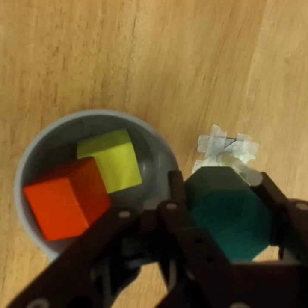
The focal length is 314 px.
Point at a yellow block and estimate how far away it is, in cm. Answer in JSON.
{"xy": [119, 166], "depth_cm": 18.7}
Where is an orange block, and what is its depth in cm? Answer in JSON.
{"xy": [57, 209], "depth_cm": 15.0}
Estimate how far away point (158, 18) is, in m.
0.207
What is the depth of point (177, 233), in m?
0.100
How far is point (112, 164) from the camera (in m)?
0.186
